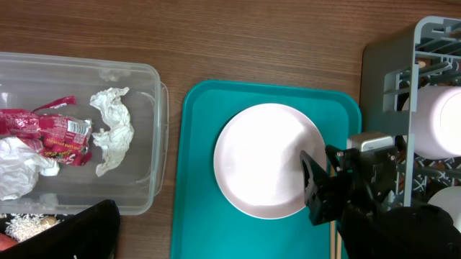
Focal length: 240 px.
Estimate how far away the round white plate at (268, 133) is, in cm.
38.9
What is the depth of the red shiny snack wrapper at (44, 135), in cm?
36.0
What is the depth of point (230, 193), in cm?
38.2
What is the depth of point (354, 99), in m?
0.42
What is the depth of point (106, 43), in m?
0.39
